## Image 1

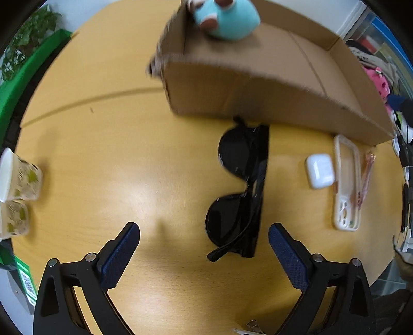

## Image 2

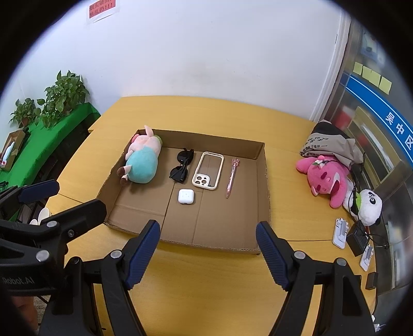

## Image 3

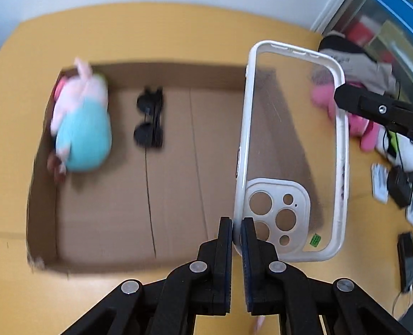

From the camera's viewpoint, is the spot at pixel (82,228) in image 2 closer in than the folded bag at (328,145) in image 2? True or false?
true
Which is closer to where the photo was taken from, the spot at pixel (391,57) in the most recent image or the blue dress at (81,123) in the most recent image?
the blue dress at (81,123) in the most recent image
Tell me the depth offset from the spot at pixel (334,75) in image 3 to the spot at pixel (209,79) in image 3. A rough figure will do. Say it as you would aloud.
thirty centimetres
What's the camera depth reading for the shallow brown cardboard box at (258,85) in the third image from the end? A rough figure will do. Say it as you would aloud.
nine centimetres
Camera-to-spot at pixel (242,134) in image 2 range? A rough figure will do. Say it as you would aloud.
sixty-seven centimetres
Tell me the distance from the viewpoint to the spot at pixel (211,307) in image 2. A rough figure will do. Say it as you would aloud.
twenty-eight centimetres
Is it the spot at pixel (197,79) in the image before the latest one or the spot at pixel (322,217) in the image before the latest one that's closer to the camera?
the spot at pixel (322,217) in the image before the latest one
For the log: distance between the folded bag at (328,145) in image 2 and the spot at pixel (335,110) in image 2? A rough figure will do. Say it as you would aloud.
fifty-one centimetres
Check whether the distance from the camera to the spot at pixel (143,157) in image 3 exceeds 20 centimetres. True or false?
true
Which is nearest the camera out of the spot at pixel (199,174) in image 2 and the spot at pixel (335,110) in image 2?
the spot at pixel (199,174) in image 2
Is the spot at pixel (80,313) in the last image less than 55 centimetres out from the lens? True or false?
true
